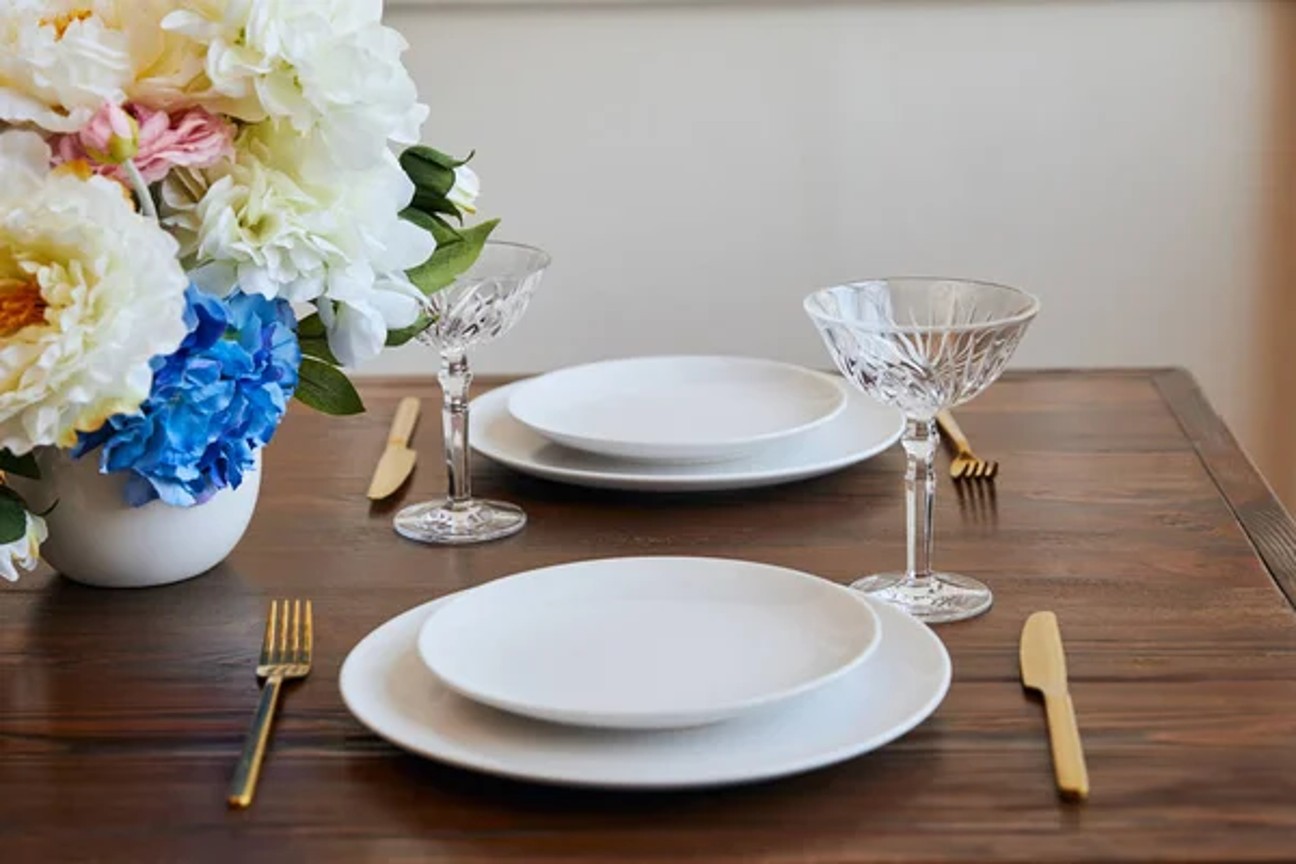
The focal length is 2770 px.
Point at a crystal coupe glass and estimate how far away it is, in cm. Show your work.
Location: (923, 383)
Opposite edges: (919, 279), (932, 621)
Size in the image = √((932 - 919)² + (621 - 279)²) = 342 px
Physical size ≈ 16.6 cm
Distance = focal length · physical size / size in the image = 2770 · 16.6 / 342 = 134.5 cm
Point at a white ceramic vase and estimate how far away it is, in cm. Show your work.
Location: (130, 530)
Opposite edges: (9, 482), (240, 538)
Size in the image = √((240 - 9)² + (538 - 482)²) = 238 px
Physical size ≈ 12.0 cm
Distance = focal length · physical size / size in the image = 2770 · 12.0 / 238 = 139.7 cm
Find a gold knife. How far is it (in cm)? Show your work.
Location: (1055, 698)
Opposite edges: (1035, 614), (1078, 798)
Size in the image = √((1078 - 1035)² + (798 - 614)²) = 189 px
Physical size ≈ 8.4 cm
Distance = focal length · physical size / size in the image = 2770 · 8.4 / 189 = 123.1 cm
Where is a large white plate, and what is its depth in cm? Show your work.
Location: (646, 757)
Opposite edges: (357, 718), (940, 700)
Size in the image = √((940 - 357)² + (718 - 700)²) = 583 px
Physical size ≈ 24.8 cm
Distance = focal length · physical size / size in the image = 2770 · 24.8 / 583 = 117.8 cm
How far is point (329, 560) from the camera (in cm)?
145.6
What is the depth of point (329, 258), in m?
1.312
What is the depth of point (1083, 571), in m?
1.406
